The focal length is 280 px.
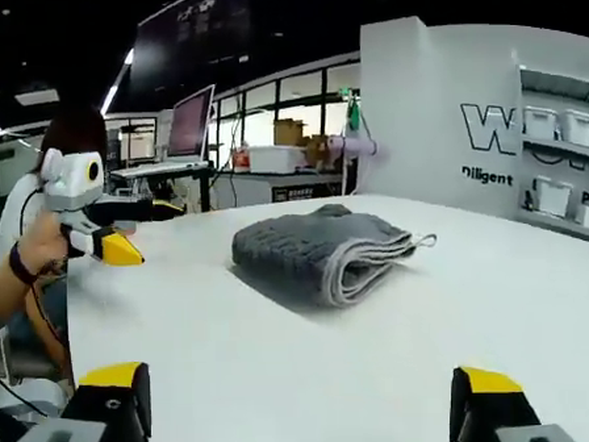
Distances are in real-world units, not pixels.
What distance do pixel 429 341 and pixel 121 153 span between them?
649.7cm

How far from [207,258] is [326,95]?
414.3 centimetres

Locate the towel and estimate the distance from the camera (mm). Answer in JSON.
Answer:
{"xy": [320, 251], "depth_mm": 260}

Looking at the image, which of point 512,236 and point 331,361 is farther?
point 512,236

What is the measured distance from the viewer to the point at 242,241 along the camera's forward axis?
350 millimetres

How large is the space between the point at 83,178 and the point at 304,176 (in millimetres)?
2300

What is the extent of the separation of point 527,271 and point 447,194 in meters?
2.59

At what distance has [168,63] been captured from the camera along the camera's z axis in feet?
2.53

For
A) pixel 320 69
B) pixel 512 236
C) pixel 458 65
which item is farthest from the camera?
pixel 320 69

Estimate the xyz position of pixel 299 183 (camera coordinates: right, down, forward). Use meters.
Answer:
(0.040, -0.335, 2.470)

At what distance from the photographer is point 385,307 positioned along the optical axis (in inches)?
10.63

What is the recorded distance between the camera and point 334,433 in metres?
0.12

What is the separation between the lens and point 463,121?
238.3 cm

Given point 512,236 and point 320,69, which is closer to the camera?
point 512,236

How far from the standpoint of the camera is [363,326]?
9.29 inches

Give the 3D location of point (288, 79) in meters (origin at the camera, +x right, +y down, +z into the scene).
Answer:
(-0.114, -2.460, 4.373)

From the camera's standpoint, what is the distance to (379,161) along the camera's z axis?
295.5 cm

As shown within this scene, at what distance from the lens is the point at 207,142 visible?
781 mm
